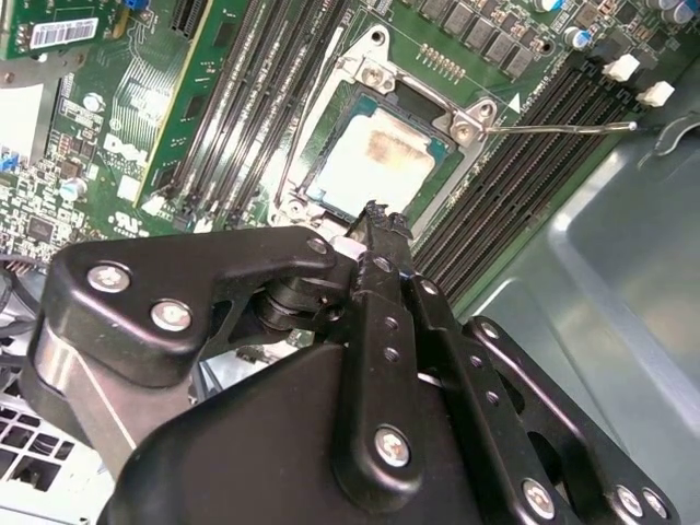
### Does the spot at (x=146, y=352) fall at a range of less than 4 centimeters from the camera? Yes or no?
No.

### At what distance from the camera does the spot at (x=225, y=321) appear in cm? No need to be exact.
10 centimeters.

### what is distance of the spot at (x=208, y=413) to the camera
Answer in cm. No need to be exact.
6 centimeters.

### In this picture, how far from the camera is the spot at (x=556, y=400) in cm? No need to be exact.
10 centimeters.

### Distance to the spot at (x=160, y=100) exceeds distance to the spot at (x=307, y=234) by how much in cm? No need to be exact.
7 centimeters.

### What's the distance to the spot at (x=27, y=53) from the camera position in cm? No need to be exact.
12 centimeters.

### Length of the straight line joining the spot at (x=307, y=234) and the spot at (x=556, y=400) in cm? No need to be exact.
7 centimeters.

